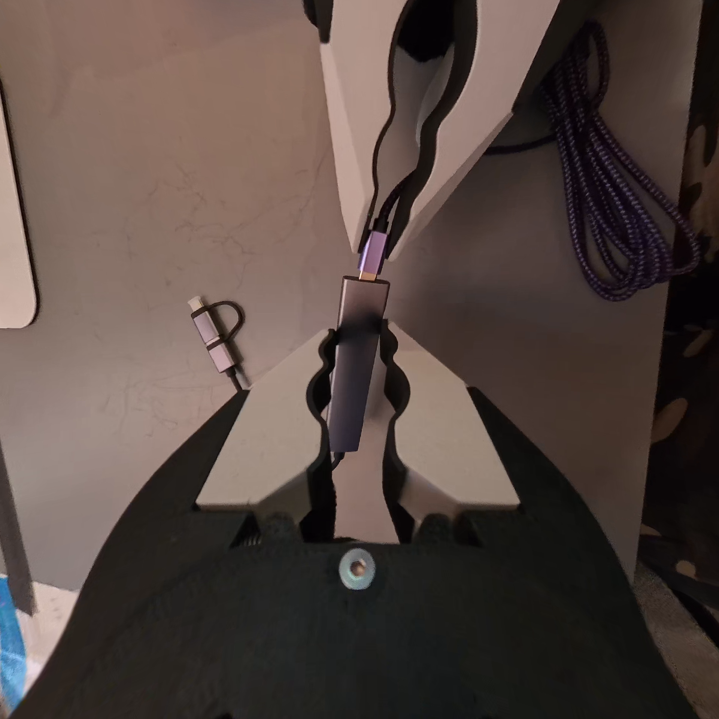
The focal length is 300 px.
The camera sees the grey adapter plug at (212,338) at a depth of 0.227 m.
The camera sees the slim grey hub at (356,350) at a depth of 0.147 m.
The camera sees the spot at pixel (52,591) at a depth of 0.343 m.
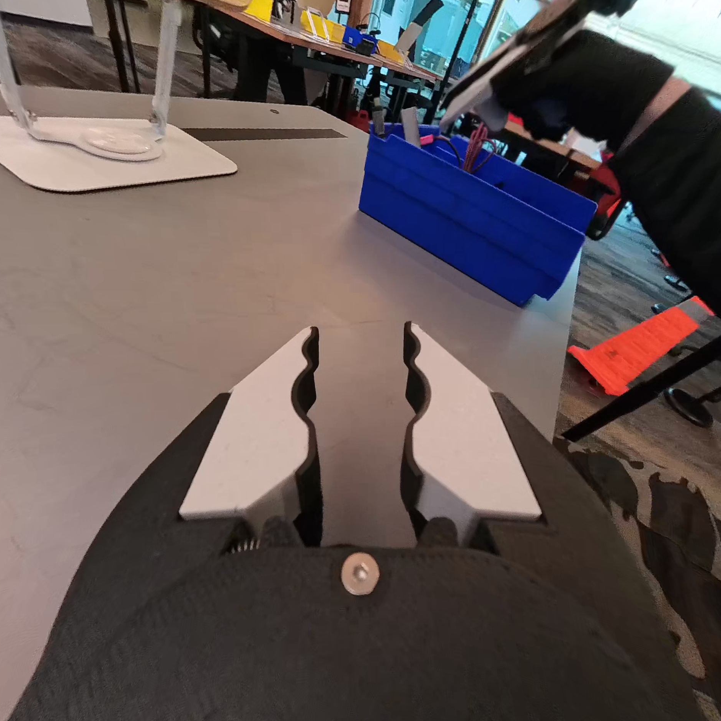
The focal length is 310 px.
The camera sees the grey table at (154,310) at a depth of 0.225 m.
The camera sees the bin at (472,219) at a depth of 0.362 m.
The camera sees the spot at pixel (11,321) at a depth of 0.189 m.
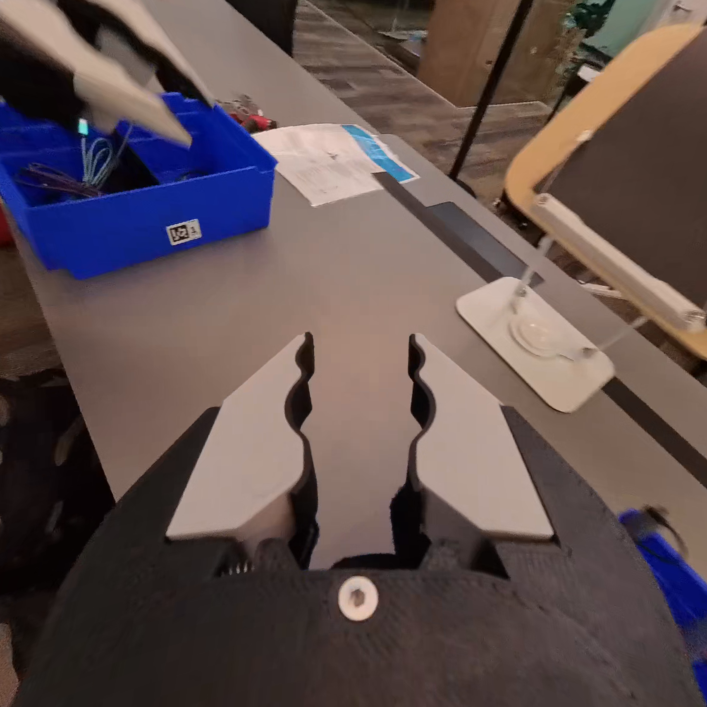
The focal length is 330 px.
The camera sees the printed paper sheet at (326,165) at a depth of 0.687 m.
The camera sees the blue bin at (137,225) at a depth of 0.411 m.
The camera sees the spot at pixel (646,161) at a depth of 0.360 m.
